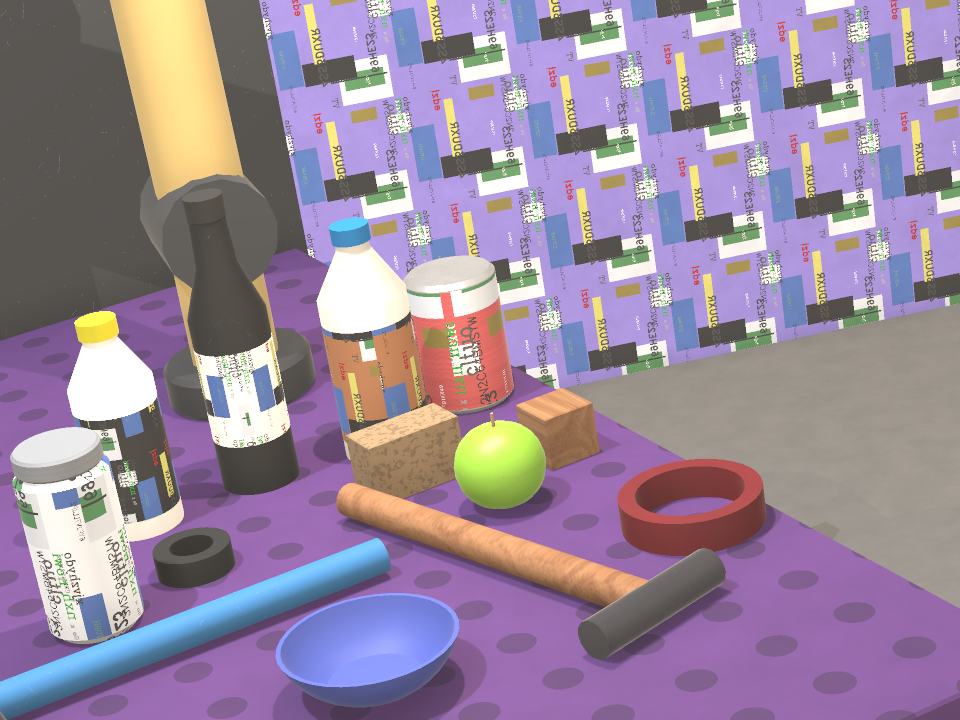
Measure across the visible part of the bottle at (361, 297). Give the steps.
Actual size: about 15.6 cm
Opposite edges: (347, 218), (384, 420)
Size in the image = sqrt((384 - 347)^2 + (420 - 218)^2) = 205 px
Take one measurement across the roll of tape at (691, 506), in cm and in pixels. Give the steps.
Actual size: about 9.8 cm
Opposite edges: (620, 517), (764, 496)
Size in the image = sqrt((764 - 620)^2 + (517 - 496)^2) = 146 px
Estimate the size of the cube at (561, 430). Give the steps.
Actual size: about 5.6 cm
Opposite edges: (548, 393), (573, 461)
Size in the image = sqrt((573 - 548)^2 + (461 - 393)^2) = 72 px
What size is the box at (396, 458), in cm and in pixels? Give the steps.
Actual size: about 8.4 cm
Opposite edges: (353, 474), (460, 435)
Size in the image = sqrt((460 - 353)^2 + (474 - 435)^2) = 114 px
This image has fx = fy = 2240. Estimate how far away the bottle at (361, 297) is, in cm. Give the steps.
Distance = focal length * actual size / size in the image = 2240 * 15.6 / 205 = 170.5 cm
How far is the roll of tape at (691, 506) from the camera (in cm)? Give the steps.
Distance = focal length * actual size / size in the image = 2240 * 9.8 / 146 = 150.4 cm
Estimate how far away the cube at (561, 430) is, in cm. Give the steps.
Distance = focal length * actual size / size in the image = 2240 * 5.6 / 72 = 174.2 cm
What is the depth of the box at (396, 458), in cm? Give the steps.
Distance = focal length * actual size / size in the image = 2240 * 8.4 / 114 = 165.1 cm
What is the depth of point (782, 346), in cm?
428.3
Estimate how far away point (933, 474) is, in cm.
367.8
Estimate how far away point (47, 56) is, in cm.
207.1
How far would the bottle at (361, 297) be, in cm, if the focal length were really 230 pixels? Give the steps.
Distance = focal length * actual size / size in the image = 230 * 15.6 / 205 = 17.5 cm
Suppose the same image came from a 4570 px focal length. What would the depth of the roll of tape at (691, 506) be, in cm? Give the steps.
Distance = focal length * actual size / size in the image = 4570 * 9.8 / 146 = 306.8 cm
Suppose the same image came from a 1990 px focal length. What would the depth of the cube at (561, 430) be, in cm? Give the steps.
Distance = focal length * actual size / size in the image = 1990 * 5.6 / 72 = 154.8 cm
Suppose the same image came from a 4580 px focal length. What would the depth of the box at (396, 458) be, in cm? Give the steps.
Distance = focal length * actual size / size in the image = 4580 * 8.4 / 114 = 337.5 cm
